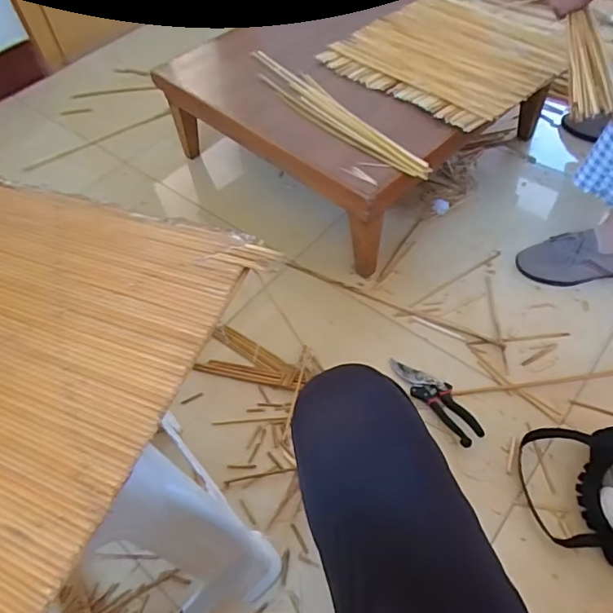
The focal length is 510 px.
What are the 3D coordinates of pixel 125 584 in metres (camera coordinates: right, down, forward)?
(-0.264, 0.404, 0.738)

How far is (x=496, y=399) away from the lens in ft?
2.821

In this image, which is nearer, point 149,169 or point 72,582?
point 72,582

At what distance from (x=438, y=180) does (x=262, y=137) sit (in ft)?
1.501

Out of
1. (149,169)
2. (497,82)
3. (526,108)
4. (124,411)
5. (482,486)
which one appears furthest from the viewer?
(149,169)

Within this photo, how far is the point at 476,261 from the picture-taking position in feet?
3.397

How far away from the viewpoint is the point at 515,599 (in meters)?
0.377

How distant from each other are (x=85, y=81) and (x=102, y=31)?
0.889 feet

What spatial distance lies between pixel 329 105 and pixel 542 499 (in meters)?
0.793

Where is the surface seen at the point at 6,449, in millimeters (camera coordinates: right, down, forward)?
(-231, 110, 391)

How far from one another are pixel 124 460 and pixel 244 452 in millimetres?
500

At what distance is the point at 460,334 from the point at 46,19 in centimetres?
157.1

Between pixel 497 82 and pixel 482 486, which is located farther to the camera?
pixel 497 82

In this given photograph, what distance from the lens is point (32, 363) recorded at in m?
0.437

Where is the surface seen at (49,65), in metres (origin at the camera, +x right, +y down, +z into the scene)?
(-0.814, -0.762, 1.602)

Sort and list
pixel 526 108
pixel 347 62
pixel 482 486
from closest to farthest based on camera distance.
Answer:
pixel 482 486 → pixel 347 62 → pixel 526 108

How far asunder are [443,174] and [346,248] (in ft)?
1.153

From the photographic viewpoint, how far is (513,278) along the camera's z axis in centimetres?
101.1

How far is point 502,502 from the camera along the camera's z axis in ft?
2.499

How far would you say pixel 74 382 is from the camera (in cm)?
42.0

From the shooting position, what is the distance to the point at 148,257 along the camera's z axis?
49.0 cm

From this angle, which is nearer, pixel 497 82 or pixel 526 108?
pixel 497 82

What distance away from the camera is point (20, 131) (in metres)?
1.442
